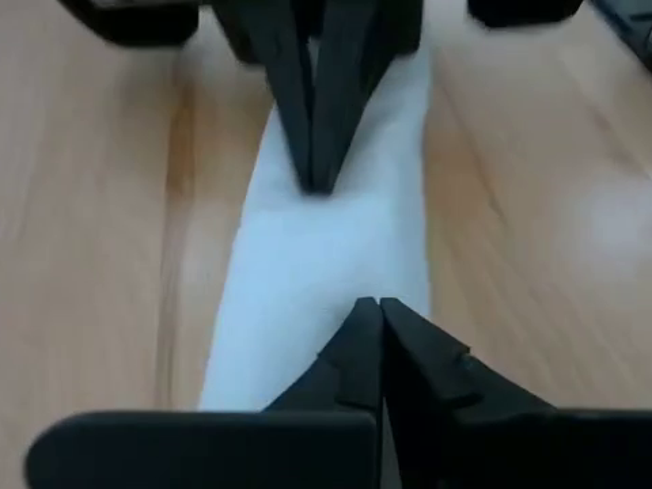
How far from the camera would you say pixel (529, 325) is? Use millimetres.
Around 143 mm.
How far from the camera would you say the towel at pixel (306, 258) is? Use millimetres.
Around 130 mm.
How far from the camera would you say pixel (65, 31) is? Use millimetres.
Around 223 mm.
